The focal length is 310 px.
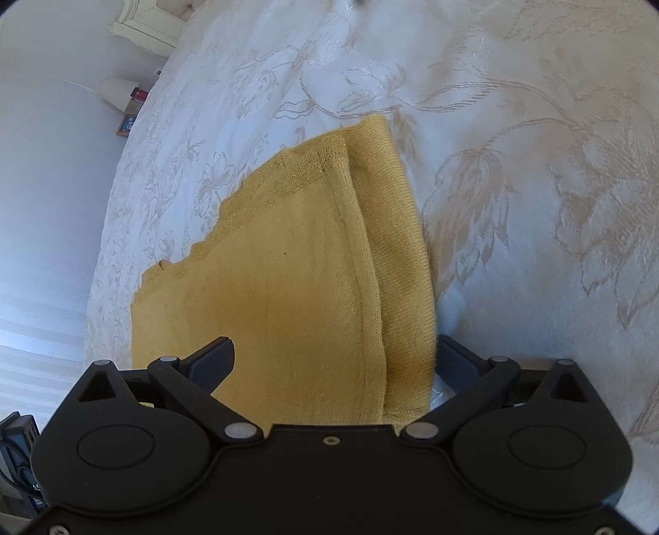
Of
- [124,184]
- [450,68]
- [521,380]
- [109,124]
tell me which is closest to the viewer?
[521,380]

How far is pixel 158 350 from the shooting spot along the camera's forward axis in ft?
1.004

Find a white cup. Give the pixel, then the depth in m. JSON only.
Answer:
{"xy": [117, 93], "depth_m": 1.253}

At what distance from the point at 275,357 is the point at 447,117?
15.7 centimetres

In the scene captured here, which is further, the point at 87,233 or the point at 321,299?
the point at 87,233

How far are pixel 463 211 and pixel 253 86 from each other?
0.271 meters

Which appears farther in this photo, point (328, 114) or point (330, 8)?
point (330, 8)

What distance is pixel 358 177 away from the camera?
0.149m

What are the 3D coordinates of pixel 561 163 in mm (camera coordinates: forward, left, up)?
(81, -80, 38)

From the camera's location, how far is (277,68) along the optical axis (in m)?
0.256

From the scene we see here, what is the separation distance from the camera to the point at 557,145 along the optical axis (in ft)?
0.266

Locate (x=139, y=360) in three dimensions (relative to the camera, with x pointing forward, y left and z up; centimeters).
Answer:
(35.9, 27.8, -12.7)

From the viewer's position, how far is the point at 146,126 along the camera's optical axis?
764 millimetres

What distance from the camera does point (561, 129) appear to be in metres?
0.079

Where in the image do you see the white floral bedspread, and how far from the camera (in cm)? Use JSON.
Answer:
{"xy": [514, 185], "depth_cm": 9.8}

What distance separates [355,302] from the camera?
140 millimetres

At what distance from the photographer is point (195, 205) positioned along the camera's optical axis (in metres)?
0.312

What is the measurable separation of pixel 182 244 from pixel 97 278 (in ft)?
2.177

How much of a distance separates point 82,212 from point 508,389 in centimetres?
187.6
